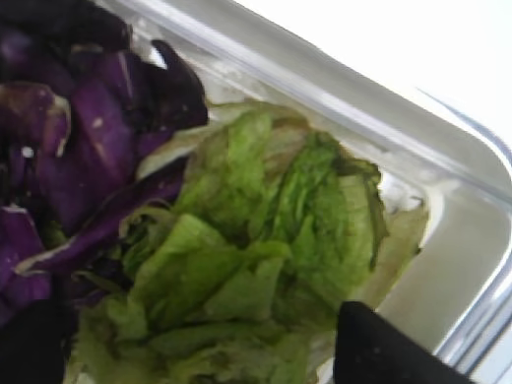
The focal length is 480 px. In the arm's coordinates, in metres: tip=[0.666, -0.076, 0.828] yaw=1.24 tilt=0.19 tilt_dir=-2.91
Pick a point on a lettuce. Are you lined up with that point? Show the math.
Lettuce: pixel (256, 280)
Going straight down, the gripper lands at: (201, 328)
Error right in the picture ≈ 0.013 m
Error up in the picture ≈ 0.016 m
Picture right, in the arm's axes = (cos(yaw), sin(yaw)) = (cos(1.24), sin(1.24)) = (0.325, 0.946)
Picture up, in the arm's axes = (-sin(yaw), cos(yaw)) = (-0.946, 0.325)
Move = error right × picture right + error up × picture up = 0.013 × (0.325, 0.946) + 0.016 × (-0.946, 0.325) = (-0.011, 0.017) m
Goal = tip + move = (0.666, -0.076) + (-0.011, 0.017) = (0.655, -0.059) m
Distance to move = √((-0.011)² + 0.017²) = 0.02025 m
Lined up (within 0.02 m)? 0.02025 ≥ 0.02, so no
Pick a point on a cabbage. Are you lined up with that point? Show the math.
Cabbage: pixel (1, 182)
Going straight down, the gripper lands at: (201, 328)
Error right in the picture ≈ -0.063 m
Error up in the picture ≈ 0.032 m
Picture right, in the arm's axes = (cos(yaw), sin(yaw)) = (cos(1.24), sin(1.24)) = (0.325, 0.946)
Picture up, in the arm's axes = (-sin(yaw), cos(yaw)) = (-0.946, 0.325)
Move = error right × picture right + error up × picture up = -0.063 × (0.325, 0.946) + 0.032 × (-0.946, 0.325) = (-0.051, -0.049) m
Goal = tip + move = (0.666, -0.076) + (-0.051, -0.049) = (0.615, -0.125) m
Distance to move = √((-0.051)² + (-0.049)²) = 0.071 m
Lined up (within 0.02 m)? 0.071 ≥ 0.02, so no
